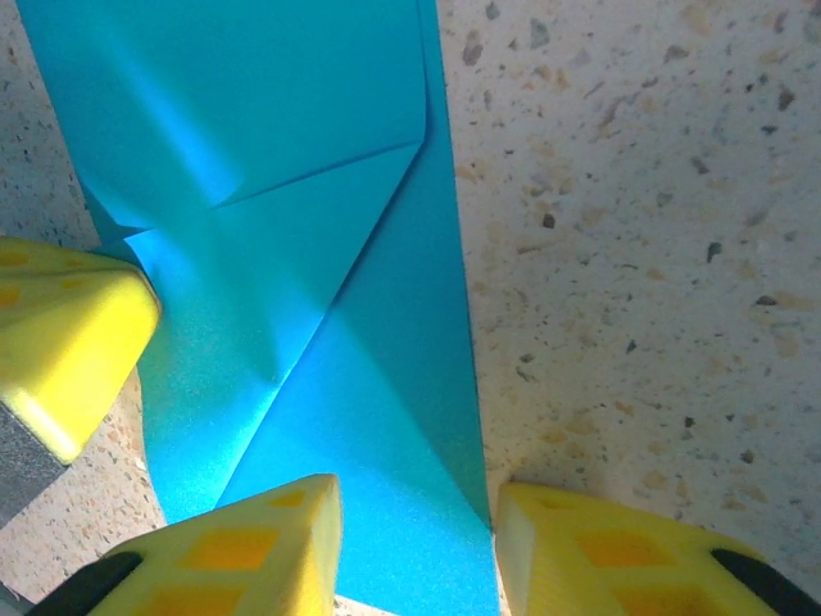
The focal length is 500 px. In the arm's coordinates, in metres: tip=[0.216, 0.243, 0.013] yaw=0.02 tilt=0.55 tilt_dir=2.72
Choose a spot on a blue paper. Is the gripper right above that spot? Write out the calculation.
Blue paper: pixel (261, 146)
Where the gripper would land: (432, 485)
Gap right in the picture ≈ -0.035 m
Gap up in the picture ≈ 0.065 m
Picture right, in the arm's axes = (cos(yaw), sin(yaw)) = (cos(0.02), sin(0.02)) = (1.000, 0.020)
Picture up, in the arm's axes = (-sin(yaw), cos(yaw)) = (-0.020, 1.000)
Move = gap right × picture right + gap up × picture up = -0.035 × (1.000, 0.020) + 0.065 × (-0.020, 1.000) = (-0.036, 0.064) m
Target = tip + move = (0.216, 0.243) + (-0.036, 0.064) = (0.180, 0.307) m
Length of the move = √((-0.036)² + 0.064²) = 0.073 m
Lined up (within 0.02 m)? 0.073 ≥ 0.02, so no
